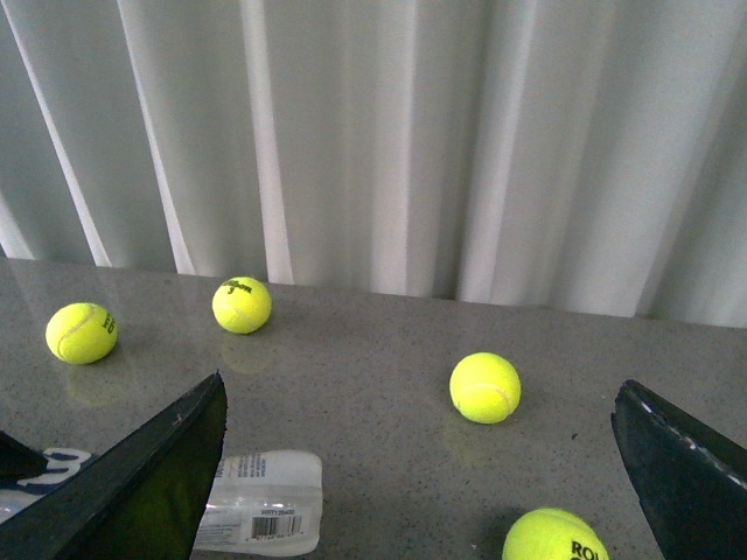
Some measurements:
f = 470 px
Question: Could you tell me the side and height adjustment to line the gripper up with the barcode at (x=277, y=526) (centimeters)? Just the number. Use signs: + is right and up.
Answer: (-7.2, -21.8)

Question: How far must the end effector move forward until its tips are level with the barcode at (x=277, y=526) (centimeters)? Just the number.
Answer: 10.7

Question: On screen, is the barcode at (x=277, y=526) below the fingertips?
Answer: yes

